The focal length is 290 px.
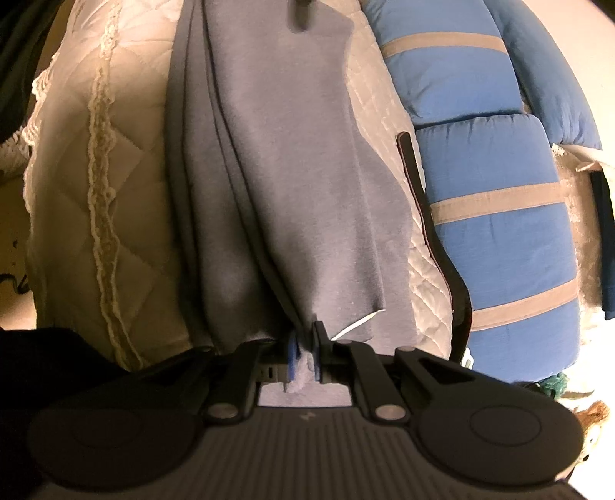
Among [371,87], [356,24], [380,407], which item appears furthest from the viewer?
[356,24]

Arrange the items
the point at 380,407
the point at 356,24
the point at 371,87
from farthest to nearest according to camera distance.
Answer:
1. the point at 356,24
2. the point at 371,87
3. the point at 380,407

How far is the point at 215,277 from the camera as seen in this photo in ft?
0.42

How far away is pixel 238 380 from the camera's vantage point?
6.6 centimetres

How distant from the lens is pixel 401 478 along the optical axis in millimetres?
36

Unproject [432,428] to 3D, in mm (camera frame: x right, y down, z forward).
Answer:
(27, 36, 48)

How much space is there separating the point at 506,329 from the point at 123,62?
2.218 feet

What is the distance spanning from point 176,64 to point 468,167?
0.54 metres

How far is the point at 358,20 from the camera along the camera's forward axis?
18.53 inches

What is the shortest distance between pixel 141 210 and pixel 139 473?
0.432 feet

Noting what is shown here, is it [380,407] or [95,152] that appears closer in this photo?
[380,407]

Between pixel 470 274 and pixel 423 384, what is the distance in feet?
1.70

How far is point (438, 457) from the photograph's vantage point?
0.04 metres

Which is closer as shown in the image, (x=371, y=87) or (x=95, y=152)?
(x=95, y=152)

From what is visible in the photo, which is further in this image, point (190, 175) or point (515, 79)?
point (515, 79)

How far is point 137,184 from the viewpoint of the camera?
13.1 centimetres

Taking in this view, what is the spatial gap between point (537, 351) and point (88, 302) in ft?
2.30

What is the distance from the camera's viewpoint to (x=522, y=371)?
44.2 centimetres

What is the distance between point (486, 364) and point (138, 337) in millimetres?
608

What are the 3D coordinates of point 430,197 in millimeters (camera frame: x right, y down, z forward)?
(251, -125, 524)

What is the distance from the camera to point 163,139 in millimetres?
133

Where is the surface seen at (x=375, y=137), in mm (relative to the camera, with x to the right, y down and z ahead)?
(105, -183, 391)

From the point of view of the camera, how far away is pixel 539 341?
42.8 cm
